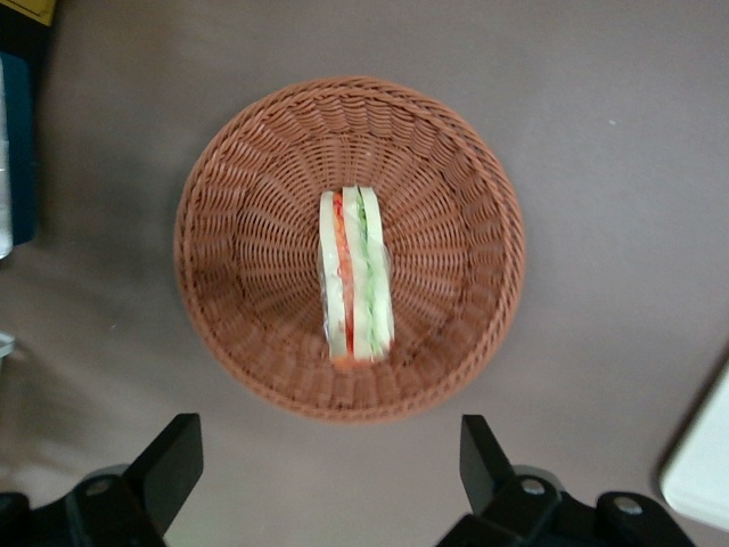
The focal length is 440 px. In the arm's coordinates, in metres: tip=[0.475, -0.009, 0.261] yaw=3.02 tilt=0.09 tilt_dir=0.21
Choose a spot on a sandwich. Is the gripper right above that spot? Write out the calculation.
Sandwich: pixel (354, 277)
Where the gripper would land: (367, 308)
Gap right in the image: about -0.010 m
Gap up in the image: about 0.020 m
Image right, in the arm's axes = (cos(yaw), sin(yaw)) = (cos(3.02), sin(3.02)) = (-0.993, 0.121)
Image up, in the arm's axes = (-sin(yaw), cos(yaw)) = (-0.121, -0.993)
Move = gap right * image right + gap up * image up = -0.010 * (-0.993, 0.121) + 0.020 * (-0.121, -0.993) = (0.008, -0.021) m
Target = tip + move = (0.475, -0.009) + (0.008, -0.021) = (0.483, -0.030) m
Length of the move = sqrt(0.008^2 + (-0.021)^2) = 0.022 m
Lined up (within 0.02 m)? 0.022 >= 0.02, so no
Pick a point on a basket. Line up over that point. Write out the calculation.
Basket: pixel (246, 251)
Where the gripper would land: (367, 308)
Gap right in the image: about -0.121 m
Gap up in the image: about 0.029 m
Image right, in the arm's axes = (cos(yaw), sin(yaw)) = (cos(3.02), sin(3.02)) = (-0.993, 0.121)
Image up, in the arm's axes = (-sin(yaw), cos(yaw)) = (-0.121, -0.993)
Move = gap right * image right + gap up * image up = -0.121 * (-0.993, 0.121) + 0.029 * (-0.121, -0.993) = (0.117, -0.043) m
Target = tip + move = (0.475, -0.009) + (0.117, -0.043) = (0.592, -0.052) m
Length of the move = sqrt(0.117^2 + (-0.043)^2) = 0.125 m
Lined up to begin with (within 0.02 m)? 0.125 >= 0.02, so no
